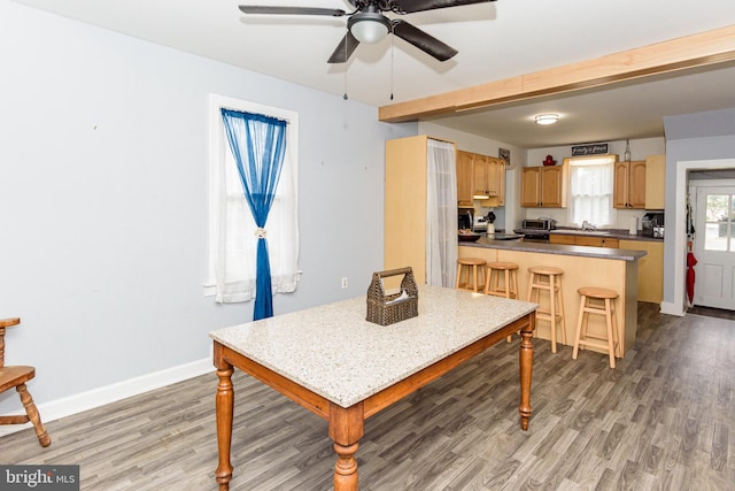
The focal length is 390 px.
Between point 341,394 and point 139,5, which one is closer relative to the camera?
point 341,394

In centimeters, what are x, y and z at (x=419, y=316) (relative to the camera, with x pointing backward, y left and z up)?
(-214, -29, -39)

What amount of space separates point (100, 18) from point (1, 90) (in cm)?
73

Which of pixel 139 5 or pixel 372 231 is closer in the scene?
pixel 139 5

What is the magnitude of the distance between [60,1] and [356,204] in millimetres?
2868

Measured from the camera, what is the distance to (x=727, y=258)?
524 centimetres

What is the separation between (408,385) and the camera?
1.53 meters

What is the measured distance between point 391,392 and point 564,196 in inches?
267

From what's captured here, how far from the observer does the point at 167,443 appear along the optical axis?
2293mm

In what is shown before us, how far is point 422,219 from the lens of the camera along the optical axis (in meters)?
4.38

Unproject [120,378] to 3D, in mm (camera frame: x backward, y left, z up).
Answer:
(-2820, 1780, -958)

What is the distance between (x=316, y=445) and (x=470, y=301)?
126cm

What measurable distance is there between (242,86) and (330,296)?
2175mm

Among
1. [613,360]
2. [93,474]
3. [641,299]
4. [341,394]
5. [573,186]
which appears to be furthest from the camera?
[573,186]

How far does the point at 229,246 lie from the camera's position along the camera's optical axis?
3348 millimetres

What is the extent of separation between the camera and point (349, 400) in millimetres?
1232

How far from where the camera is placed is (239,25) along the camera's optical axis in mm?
2623

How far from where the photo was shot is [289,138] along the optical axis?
3703 millimetres

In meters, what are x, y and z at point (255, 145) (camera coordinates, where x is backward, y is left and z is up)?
(-3.42, 0.98, 0.87)

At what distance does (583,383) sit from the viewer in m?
3.09

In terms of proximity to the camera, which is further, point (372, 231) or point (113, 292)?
point (372, 231)

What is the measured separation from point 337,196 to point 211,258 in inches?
59.0

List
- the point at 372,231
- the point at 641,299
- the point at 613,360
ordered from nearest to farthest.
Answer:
the point at 613,360 → the point at 372,231 → the point at 641,299
